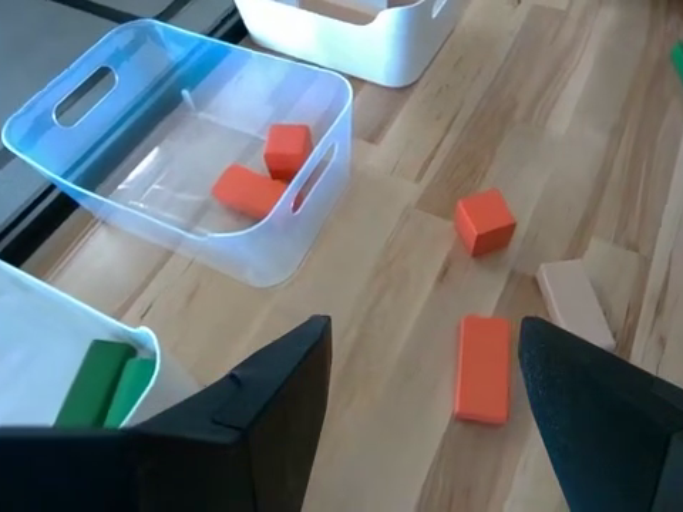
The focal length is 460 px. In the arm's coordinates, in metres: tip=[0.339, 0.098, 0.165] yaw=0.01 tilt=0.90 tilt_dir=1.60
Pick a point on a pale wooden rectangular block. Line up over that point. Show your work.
Pale wooden rectangular block: at (569, 297)
Where the gripper would land: (421, 458)
Gap right in the picture ≈ 0.097 m
Gap up in the picture ≈ 0.092 m
Picture right, in the arm's axes = (cos(yaw), sin(yaw)) = (cos(0.01), sin(0.01)) = (1.000, 0.010)
Picture up, in the arm's axes = (-sin(yaw), cos(yaw)) = (-0.010, 1.000)
Move = gap right × picture right + gap up × picture up = 0.097 × (1.000, 0.010) + 0.092 × (-0.010, 1.000) = (0.096, 0.093) m
New position = tip + move = (0.339, 0.098) + (0.096, 0.093) = (0.435, 0.191) m
Length of the move = √(0.096² + 0.093²) = 0.134 m
Lined up before the move (within 0.02 m)? 0.134 ≥ 0.02, so no
